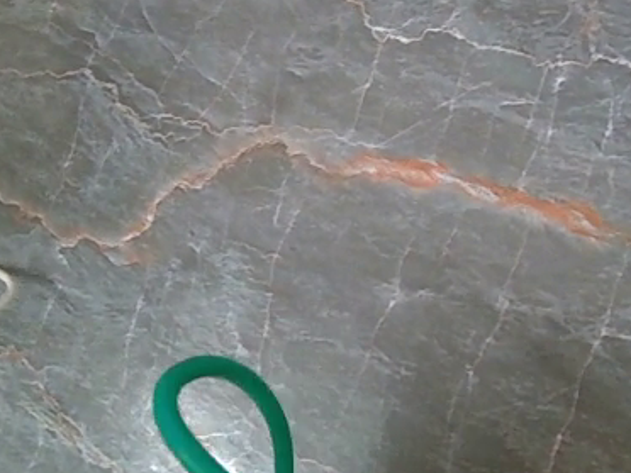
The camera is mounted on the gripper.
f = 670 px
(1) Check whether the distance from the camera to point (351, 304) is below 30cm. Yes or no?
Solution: yes
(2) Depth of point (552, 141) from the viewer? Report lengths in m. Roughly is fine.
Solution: Around 0.13m.
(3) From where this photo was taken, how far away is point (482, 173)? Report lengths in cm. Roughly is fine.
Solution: Depth: 13cm.
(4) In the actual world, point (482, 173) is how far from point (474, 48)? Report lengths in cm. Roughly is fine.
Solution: That's roughly 3cm.
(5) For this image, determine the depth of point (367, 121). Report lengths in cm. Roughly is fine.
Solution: Close to 14cm.
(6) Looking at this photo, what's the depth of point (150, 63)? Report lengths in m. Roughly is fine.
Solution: Close to 0.16m.
